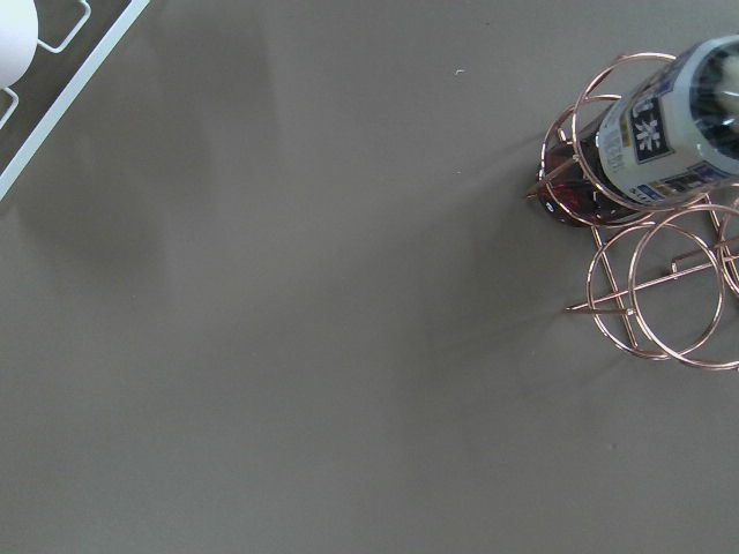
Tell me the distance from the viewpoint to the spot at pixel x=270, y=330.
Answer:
39.4 cm
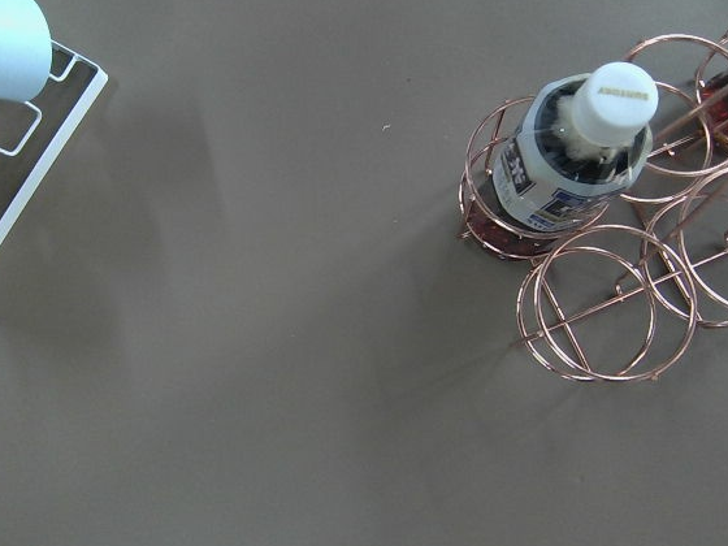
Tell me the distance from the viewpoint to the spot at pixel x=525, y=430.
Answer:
43.2 cm
